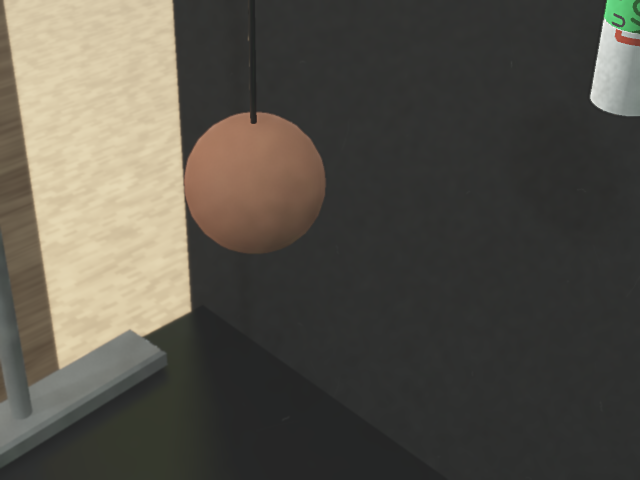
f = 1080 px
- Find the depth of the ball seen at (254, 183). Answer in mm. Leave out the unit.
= 306
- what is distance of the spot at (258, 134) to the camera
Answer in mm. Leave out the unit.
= 311
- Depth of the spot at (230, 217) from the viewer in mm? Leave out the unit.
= 310
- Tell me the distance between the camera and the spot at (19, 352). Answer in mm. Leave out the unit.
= 505
